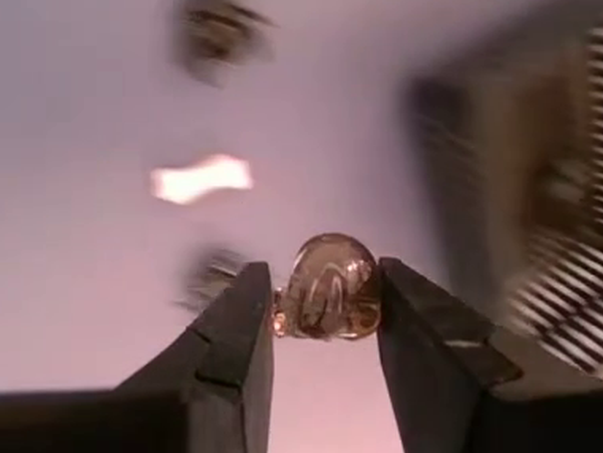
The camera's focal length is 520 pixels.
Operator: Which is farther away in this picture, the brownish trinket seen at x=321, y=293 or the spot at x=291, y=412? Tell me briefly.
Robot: The spot at x=291, y=412.
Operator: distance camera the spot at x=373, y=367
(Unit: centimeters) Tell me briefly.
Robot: Approximately 24 cm.
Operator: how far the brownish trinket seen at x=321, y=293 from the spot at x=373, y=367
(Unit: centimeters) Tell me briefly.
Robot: Roughly 15 cm.
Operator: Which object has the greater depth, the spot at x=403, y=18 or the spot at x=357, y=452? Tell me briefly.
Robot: It's the spot at x=357, y=452.
